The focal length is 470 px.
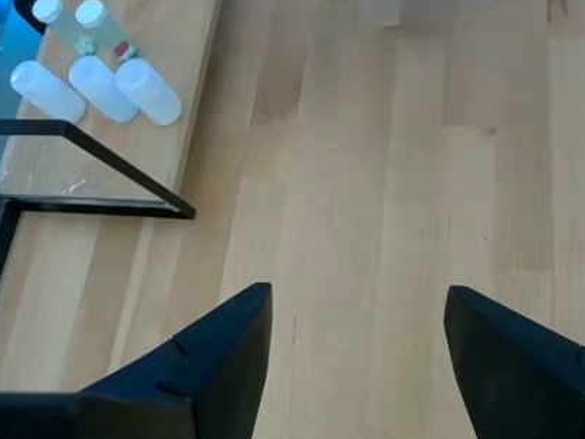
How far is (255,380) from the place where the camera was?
8.9 centimetres

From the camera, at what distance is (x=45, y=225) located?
49.7cm

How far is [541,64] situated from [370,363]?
0.32 meters

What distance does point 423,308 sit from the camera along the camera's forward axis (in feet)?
1.24

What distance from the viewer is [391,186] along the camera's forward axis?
1.373 ft

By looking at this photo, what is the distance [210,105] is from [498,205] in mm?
302

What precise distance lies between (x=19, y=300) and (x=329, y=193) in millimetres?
328

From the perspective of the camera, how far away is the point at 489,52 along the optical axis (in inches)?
17.20

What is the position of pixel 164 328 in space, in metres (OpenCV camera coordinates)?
(-0.116, 0.100, 0.429)

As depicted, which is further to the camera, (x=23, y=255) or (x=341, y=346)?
(x=23, y=255)

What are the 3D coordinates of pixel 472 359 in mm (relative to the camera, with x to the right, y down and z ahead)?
(35, 27, 87)

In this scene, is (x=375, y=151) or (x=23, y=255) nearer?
(x=375, y=151)

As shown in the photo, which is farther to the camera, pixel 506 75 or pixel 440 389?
pixel 506 75

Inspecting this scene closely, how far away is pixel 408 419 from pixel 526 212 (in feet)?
0.64

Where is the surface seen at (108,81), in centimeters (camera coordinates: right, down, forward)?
(-15.8, -11.9, 41.2)

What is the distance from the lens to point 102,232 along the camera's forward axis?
0.48 m

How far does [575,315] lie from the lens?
1.140 ft

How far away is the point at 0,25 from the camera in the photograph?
1938mm

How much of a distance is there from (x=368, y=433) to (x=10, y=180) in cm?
40.8

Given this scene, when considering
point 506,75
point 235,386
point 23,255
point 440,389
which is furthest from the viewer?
point 23,255

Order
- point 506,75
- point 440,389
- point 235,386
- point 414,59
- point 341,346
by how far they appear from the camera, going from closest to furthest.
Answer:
point 235,386, point 440,389, point 341,346, point 506,75, point 414,59

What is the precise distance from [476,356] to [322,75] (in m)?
0.42

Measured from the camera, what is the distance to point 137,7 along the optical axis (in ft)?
1.64
